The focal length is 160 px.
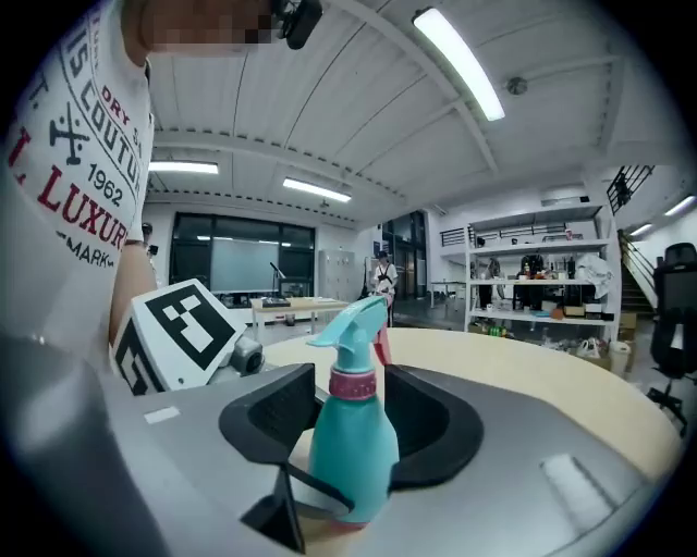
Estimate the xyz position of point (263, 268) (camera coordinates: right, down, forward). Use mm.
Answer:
(-2073, -318, 3711)

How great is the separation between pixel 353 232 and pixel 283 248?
2067 millimetres

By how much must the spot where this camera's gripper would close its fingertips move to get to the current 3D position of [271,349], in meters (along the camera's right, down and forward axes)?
(-0.237, 0.165, 0.366)

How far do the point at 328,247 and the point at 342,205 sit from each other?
1.198 meters

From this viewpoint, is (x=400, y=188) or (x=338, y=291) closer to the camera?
(x=400, y=188)

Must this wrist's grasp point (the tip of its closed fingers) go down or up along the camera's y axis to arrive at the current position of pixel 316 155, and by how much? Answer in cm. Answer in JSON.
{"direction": "up", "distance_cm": 189.3}

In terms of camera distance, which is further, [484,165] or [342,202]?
[342,202]

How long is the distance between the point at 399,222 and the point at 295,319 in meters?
4.830

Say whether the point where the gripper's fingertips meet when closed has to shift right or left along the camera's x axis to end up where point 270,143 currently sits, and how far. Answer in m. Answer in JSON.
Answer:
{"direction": "left", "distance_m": 1.031}

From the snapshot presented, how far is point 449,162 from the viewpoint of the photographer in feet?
6.450

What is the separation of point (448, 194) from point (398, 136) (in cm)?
149.8

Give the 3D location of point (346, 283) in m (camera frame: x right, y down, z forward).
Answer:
(-0.045, 0.056, 4.163)

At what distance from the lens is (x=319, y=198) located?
3.337 metres

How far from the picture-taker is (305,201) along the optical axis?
11.395 ft

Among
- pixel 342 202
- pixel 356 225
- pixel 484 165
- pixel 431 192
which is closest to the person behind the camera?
pixel 484 165

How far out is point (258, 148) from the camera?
5.351 ft

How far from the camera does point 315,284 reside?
14.127ft

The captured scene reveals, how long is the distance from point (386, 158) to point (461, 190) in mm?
1478

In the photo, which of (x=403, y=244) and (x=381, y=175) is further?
(x=403, y=244)

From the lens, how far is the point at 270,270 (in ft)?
12.513

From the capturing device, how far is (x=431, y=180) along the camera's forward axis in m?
2.485

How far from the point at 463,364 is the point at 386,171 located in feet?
9.493

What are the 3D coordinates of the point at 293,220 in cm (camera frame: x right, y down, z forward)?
(-137.7, -152.6, 385.2)

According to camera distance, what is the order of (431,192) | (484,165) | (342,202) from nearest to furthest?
(484,165) < (431,192) < (342,202)

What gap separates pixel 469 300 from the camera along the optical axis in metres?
1.883

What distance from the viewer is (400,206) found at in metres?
3.266

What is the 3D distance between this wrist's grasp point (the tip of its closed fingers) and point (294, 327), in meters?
3.554
